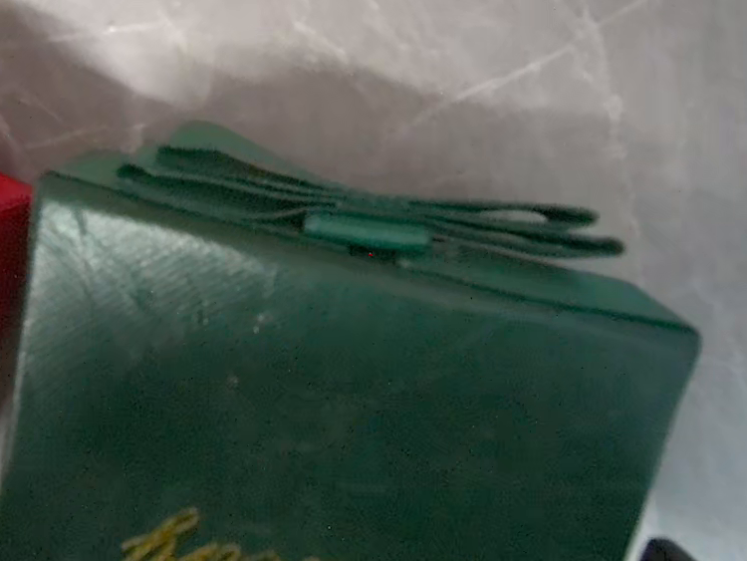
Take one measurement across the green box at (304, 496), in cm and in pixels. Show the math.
Physical size ≈ 8.0 cm
Edge pixels: (9, 451), (632, 546)
Size in pixels = √((632 - 9)² + (546 - 451)²) = 630 px
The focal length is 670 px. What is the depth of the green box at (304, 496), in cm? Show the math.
Depth = focal length · physical size / size in pixels = 670 · 8.0 / 630 = 8.5 cm
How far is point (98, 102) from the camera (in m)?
0.116
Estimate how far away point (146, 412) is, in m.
0.084
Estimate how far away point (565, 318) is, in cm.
8.0
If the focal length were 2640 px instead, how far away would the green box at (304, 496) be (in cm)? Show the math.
Depth = focal length · physical size / size in pixels = 2640 · 8.0 / 630 = 33.5 cm
